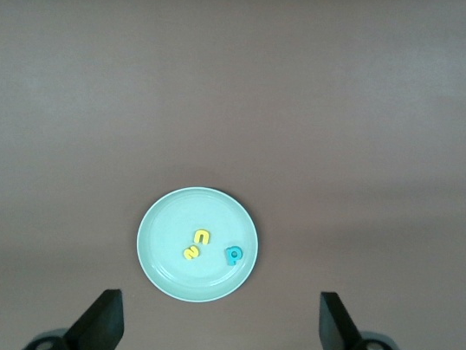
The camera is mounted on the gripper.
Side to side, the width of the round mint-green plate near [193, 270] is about 8 in.
